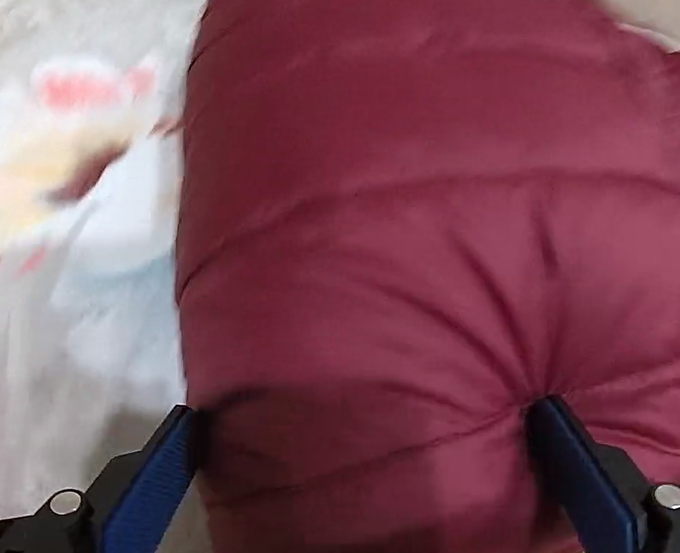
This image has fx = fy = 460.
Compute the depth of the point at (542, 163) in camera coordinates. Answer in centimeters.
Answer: About 9.6 centimeters
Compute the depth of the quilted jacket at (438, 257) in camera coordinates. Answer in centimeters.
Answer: About 8.9 centimeters
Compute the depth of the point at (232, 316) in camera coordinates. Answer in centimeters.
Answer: About 9.2 centimeters
